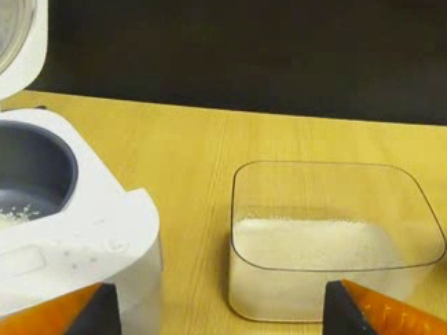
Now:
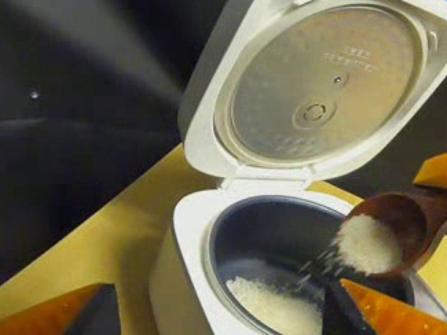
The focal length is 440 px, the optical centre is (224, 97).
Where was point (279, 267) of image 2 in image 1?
[17, 191]
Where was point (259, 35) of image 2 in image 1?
out of view
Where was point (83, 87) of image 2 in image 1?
out of view
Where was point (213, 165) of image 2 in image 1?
out of view
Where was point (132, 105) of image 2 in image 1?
out of view
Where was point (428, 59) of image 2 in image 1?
out of view
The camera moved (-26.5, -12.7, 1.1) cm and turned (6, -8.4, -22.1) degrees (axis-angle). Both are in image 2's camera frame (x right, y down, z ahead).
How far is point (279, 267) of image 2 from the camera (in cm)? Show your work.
Same point in image 1: (17, 191)
Lens distortion: too large to triangulate
Estimated depth ≈ 44.7 cm
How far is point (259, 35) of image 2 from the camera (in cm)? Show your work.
Same point in image 1: out of view, so can't triangulate
Estimated depth ≈ 30.1 cm
